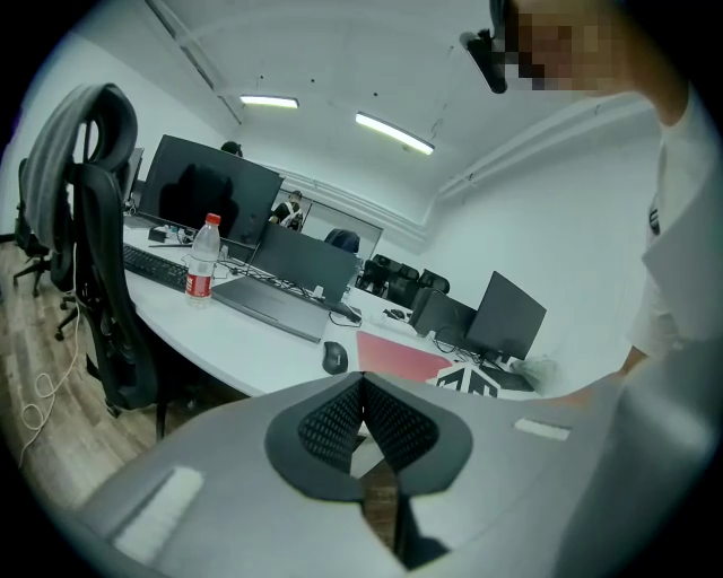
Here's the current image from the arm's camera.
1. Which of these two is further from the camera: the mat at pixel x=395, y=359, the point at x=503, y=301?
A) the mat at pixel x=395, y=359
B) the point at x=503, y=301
B)
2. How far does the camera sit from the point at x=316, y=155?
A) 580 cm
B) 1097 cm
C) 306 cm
C)
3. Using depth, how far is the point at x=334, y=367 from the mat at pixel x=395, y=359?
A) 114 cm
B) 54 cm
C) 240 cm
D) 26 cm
D)
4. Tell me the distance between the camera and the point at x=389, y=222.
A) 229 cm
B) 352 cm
B)
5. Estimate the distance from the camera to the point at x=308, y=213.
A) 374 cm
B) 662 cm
A)
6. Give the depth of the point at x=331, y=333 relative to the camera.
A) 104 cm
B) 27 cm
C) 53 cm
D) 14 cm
C)
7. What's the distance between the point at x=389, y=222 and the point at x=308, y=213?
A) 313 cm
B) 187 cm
B)
